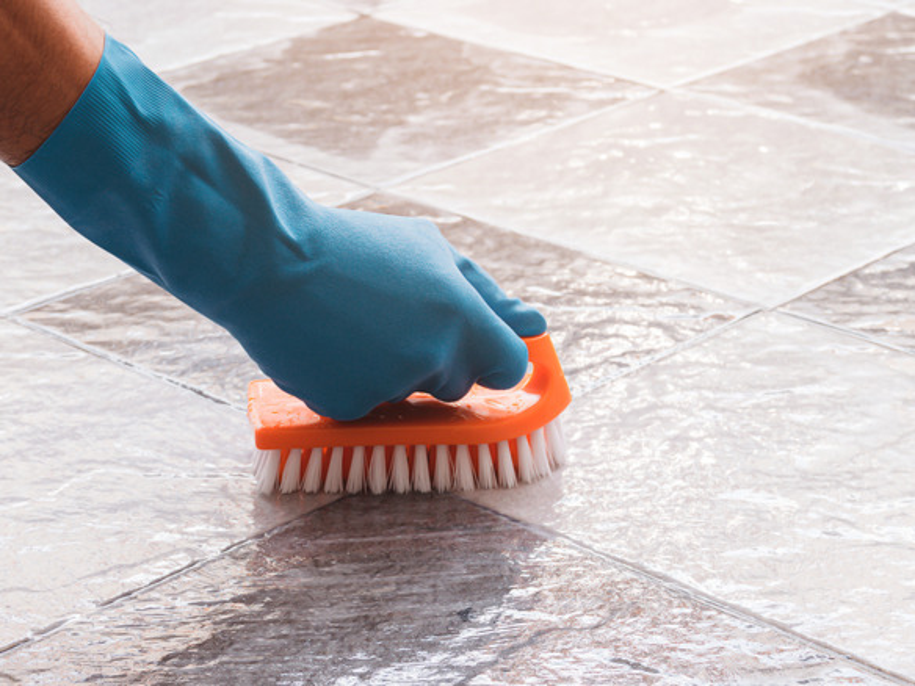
For the log: distance between the blue rubber glove located at (274, 254) and the brush bristle row located at (412, 467)? Reply in plain English.
roughly 129mm
What is the real-world size of the scrub brush located at (417, 437) at its longest? Reply in plain English.
It comes to about 144mm.
What would a ruler say the orange brush handle located at (420, 412) is, lengthwise? Reply in plain English.
It's about 151mm long.
